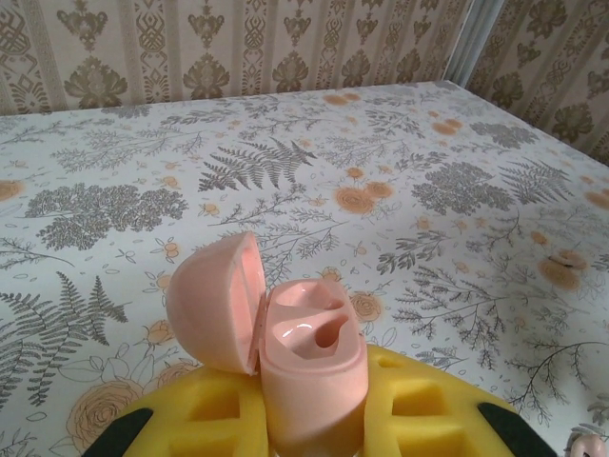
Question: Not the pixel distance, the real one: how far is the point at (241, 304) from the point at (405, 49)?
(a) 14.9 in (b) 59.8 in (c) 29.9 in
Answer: c

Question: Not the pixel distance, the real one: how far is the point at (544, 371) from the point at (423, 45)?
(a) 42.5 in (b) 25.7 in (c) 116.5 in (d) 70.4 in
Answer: b

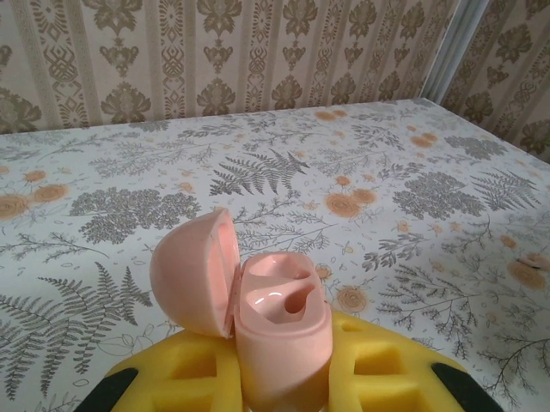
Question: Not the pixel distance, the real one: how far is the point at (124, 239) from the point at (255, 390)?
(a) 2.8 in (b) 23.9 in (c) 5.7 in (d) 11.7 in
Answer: d

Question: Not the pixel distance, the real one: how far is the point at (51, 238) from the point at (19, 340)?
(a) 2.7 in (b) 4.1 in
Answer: b

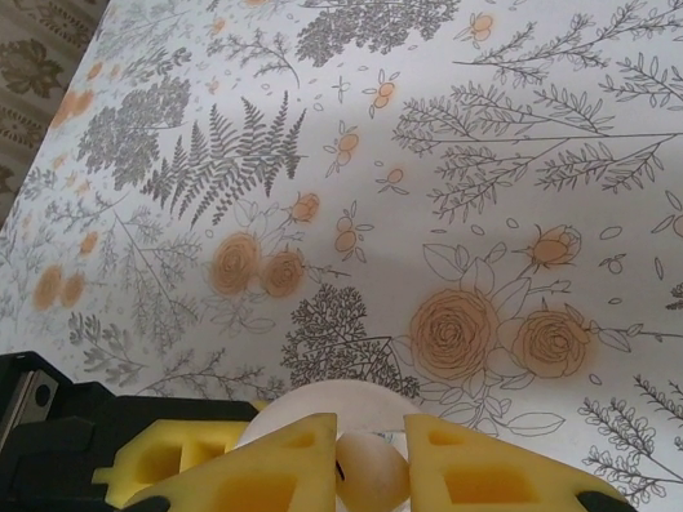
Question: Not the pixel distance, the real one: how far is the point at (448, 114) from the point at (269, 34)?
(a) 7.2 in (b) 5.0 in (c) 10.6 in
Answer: a

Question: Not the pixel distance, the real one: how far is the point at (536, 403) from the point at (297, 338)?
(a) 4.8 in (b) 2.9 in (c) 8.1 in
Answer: a

